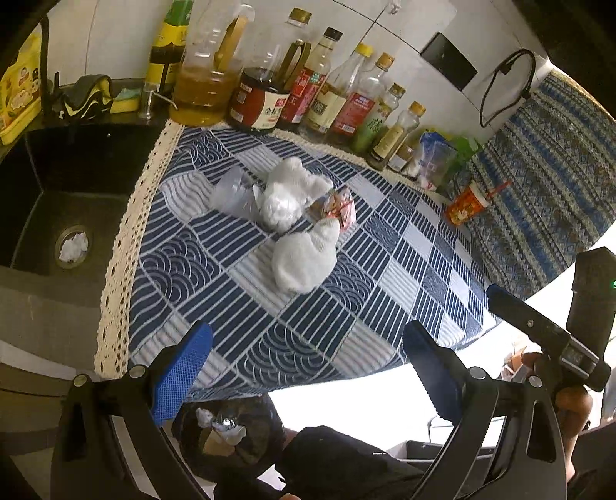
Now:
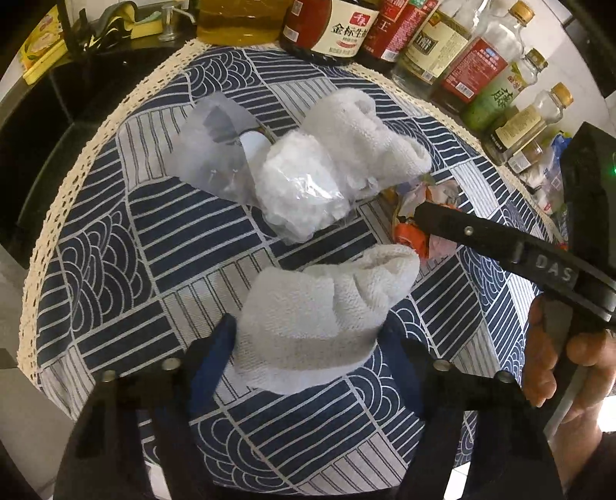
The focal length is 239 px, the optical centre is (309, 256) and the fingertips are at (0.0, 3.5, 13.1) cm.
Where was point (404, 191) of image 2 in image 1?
[322, 200]
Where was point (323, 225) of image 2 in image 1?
[293, 221]
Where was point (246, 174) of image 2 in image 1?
[255, 204]
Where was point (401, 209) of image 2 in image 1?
[324, 208]
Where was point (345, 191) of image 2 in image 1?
[300, 205]
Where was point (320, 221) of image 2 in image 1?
[292, 219]
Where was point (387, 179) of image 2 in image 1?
[315, 196]
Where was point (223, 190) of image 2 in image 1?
[247, 213]
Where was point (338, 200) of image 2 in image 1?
[298, 209]
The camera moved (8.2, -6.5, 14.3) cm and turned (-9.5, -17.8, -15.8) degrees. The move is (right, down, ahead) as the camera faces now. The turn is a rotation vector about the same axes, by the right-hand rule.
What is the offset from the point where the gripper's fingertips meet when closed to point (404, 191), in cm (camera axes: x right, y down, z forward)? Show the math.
In image 1: (322, 200)
Lens distortion: too large to triangulate
Estimated depth ≈ 15.5 cm
Right of the camera ≈ 6.8 cm
Down from the camera ≈ -4.7 cm
Offset = (right, down, depth) − fingertips = (6.8, -4.7, 15.5) − (0.0, 3.5, 13.1) = (6.8, -8.2, 2.4) cm
Between the fingers? no
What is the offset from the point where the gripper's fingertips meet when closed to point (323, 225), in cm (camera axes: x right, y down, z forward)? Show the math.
In image 1: (293, 221)
Lens distortion: small
With the camera's turn undone = (293, 221) rotated by (9.5, 17.8, 15.8) degrees = (385, 185)
Shift in x = 385 − 323 = 62 px
Pixels from centre = 385 − 309 = 76 px
Depth = (focal length × move right − pixels from centre × move ahead) ÷ shift = (239 × 8.2 − 76 × 14.3) ÷ 62 = (1959.8 − 1086.8) ÷ 62 = 873 ÷ 62 = 14.1 cm
Right of the camera = (x − centre x) × depth ÷ focal length = (323 − 309) × 14.1 ÷ 239 = 0.8 cm
Down from the camera = (y − centre y) × depth ÷ focal length = (225 − 256) × 14.1 ÷ 239 = -1.8 cm
Offset = (right, down, depth) − fingertips = (0.8, -1.8, 14.1) − (0.0, 3.5, 13.1) = (0.8, -5.3, 1.0) cm
Between the fingers? no
